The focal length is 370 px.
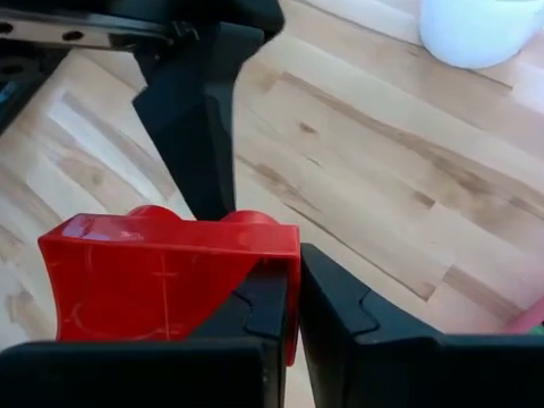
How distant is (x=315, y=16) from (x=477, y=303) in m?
0.366

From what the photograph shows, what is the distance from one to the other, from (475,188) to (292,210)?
0.181m

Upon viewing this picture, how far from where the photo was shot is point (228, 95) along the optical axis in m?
0.139

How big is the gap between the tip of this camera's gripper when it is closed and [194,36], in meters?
0.092

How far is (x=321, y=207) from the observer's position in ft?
1.282

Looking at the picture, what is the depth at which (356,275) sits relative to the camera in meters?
0.366

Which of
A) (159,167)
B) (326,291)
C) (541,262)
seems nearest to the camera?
(326,291)

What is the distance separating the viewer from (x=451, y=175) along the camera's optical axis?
372 mm

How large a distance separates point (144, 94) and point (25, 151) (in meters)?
0.450

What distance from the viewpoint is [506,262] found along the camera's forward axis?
342mm

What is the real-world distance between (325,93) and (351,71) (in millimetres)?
39

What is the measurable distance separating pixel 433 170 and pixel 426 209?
0.041 metres

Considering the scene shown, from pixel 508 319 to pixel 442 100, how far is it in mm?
223

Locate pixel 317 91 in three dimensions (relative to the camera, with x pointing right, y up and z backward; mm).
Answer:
(53, 130, -426)

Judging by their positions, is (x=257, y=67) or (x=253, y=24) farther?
(x=257, y=67)

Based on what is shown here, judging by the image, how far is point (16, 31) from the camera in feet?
0.337

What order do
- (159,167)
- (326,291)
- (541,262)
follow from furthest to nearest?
1. (159,167)
2. (541,262)
3. (326,291)

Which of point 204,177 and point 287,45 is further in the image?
point 287,45

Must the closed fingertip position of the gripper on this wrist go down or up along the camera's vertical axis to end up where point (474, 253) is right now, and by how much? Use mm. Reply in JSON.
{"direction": "down", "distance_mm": 28}

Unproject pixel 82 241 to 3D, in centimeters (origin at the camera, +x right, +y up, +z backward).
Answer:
(-4.5, -0.9, -8.6)

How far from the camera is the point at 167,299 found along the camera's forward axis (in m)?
0.091

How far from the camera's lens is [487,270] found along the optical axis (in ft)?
1.126

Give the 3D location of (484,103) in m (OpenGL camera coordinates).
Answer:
(0.219, 0.103, -0.383)

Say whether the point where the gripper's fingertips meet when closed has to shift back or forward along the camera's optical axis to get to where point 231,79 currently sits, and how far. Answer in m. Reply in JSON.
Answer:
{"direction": "forward", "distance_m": 0.030}

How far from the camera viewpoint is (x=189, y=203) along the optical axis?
0.142 meters

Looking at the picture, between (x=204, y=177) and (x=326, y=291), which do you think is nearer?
(x=326, y=291)

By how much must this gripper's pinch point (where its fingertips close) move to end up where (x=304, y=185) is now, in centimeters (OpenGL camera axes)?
(2.7, 3.8, -29.1)
